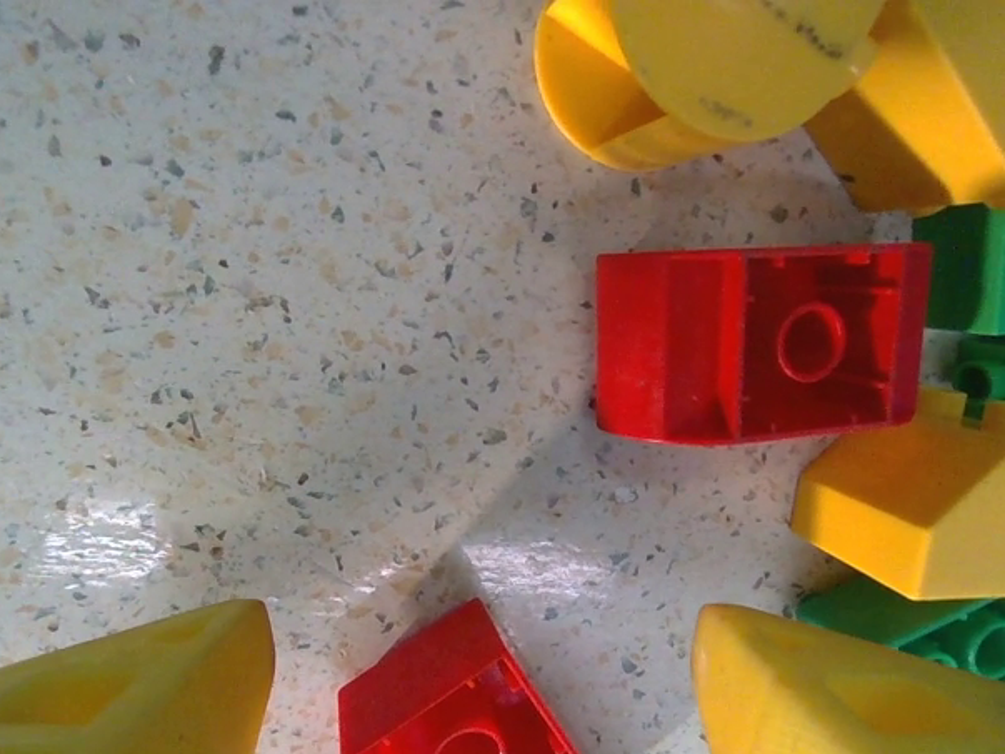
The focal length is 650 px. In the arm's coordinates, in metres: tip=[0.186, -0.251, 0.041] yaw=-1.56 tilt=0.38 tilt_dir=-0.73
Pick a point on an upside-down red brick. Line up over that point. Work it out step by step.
Upside-down red brick: at (457, 719)
Going straight down, the gripper lands at: (437, 549)
Error right in the image ≈ 0.000 m
Error up in the image ≈ -0.026 m
Image right, in the arm's axes = (cos(yaw), sin(yaw)) = (cos(-1.56), sin(-1.56)) = (0.011, -1.000)
Image up, in the arm's axes = (-sin(yaw), cos(yaw)) = (1.000, 0.011)
Move = error right × image right + error up × image up = 0.000 × (0.011, -1.000) + (-0.026) × (1.000, 0.011) = (-0.026, 0.000) m
Target = tip + move = (0.186, -0.251) + (-0.026, 0.000) = (0.160, -0.251) m
Distance to move = √((-0.026)² + 0.000²) = 0.026 m
Lined up before moving (within 0.02 m)? 0.026 ≥ 0.02, so no
